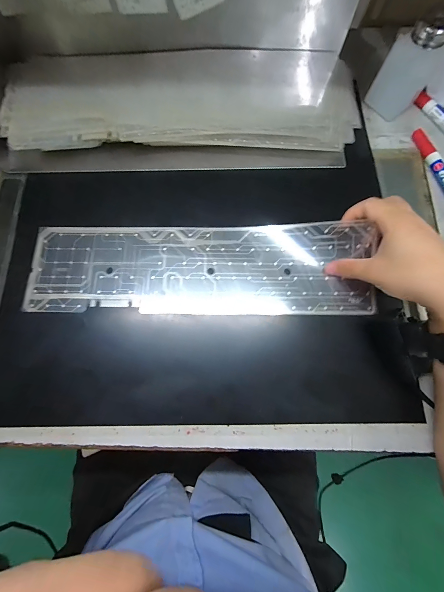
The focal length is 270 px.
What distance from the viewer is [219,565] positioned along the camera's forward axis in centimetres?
29.3

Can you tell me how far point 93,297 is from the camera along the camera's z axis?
31.6cm

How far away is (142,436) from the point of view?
0.920 ft

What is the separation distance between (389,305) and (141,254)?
0.30m

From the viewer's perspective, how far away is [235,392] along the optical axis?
0.943 ft

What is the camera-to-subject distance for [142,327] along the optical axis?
31.2 centimetres

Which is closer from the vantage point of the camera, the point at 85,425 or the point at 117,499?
the point at 85,425

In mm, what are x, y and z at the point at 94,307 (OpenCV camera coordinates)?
(-151, 13, 313)

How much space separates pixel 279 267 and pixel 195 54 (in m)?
0.34

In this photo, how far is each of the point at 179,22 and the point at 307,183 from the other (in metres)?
0.27

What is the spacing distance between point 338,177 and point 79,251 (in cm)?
35.5

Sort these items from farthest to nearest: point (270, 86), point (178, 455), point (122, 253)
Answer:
1. point (178, 455)
2. point (270, 86)
3. point (122, 253)

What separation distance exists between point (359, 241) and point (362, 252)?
0.044 ft

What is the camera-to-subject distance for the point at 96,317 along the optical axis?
0.31 m

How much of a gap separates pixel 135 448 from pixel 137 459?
0.743 ft

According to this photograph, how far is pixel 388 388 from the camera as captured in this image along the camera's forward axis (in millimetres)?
294

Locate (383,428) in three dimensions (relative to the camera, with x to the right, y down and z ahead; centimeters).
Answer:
(17.3, 14.2, 28.3)

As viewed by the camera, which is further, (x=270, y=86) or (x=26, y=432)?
(x=270, y=86)

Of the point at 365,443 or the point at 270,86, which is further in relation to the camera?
the point at 270,86

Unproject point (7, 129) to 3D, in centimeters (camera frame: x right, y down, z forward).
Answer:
(-28.0, -21.8, 34.6)

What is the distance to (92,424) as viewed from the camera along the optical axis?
0.936 ft

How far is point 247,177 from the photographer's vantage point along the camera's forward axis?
37.2cm

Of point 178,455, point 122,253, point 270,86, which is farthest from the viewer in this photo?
point 178,455
